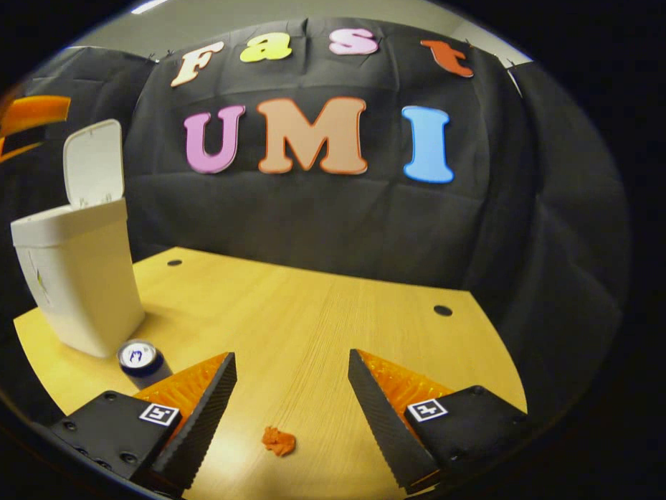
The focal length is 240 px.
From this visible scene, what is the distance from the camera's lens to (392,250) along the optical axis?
29.68 inches

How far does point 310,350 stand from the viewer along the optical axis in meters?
0.35

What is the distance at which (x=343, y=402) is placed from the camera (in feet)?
0.82

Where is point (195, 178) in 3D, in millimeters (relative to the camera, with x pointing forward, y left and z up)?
(784, 522, 338)

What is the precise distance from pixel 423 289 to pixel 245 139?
2.658ft

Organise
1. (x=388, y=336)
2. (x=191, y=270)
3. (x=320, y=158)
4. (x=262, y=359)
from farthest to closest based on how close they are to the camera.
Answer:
(x=320, y=158) > (x=191, y=270) > (x=388, y=336) > (x=262, y=359)

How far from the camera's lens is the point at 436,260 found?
741 millimetres

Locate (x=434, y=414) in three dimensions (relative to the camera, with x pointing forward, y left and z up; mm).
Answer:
(65, -46, -70)

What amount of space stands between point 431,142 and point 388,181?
222 millimetres

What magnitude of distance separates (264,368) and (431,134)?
0.83 metres

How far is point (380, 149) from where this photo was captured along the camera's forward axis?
681mm

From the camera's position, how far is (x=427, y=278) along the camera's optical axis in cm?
75.9

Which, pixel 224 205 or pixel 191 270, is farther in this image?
pixel 224 205

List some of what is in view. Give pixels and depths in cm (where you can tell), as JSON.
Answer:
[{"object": "crumpled paper", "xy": [278, 441], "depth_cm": 17.0}, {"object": "white garbage bin", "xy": [76, 278]}, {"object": "pop can", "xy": [139, 359], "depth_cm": 14.7}, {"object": "wooden worktop", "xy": [298, 314], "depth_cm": 46.4}]

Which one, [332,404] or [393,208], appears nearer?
[332,404]

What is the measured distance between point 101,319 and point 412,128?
0.94 meters

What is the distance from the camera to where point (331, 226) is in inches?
30.06

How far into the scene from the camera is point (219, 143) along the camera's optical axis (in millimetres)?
738
